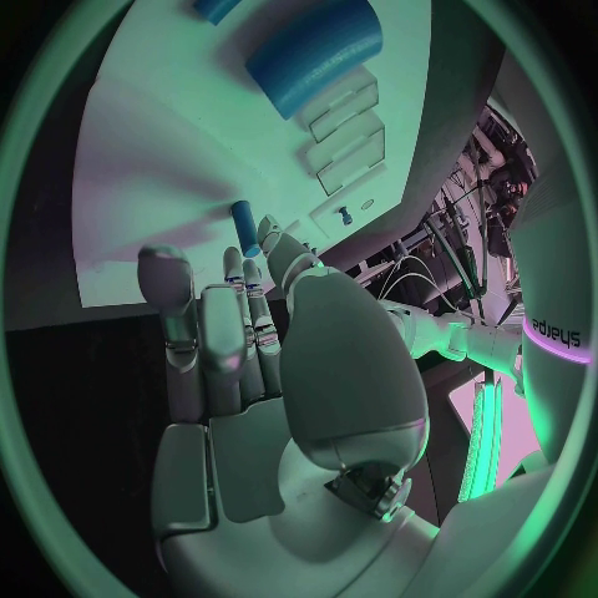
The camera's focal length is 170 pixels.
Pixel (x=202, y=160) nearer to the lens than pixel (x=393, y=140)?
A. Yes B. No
A

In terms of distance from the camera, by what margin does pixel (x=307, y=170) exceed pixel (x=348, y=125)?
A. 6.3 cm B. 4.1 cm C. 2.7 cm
B

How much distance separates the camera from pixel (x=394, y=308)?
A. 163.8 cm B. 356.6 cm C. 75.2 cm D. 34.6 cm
D

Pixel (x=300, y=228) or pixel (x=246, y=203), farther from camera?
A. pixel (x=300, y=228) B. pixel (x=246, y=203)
A

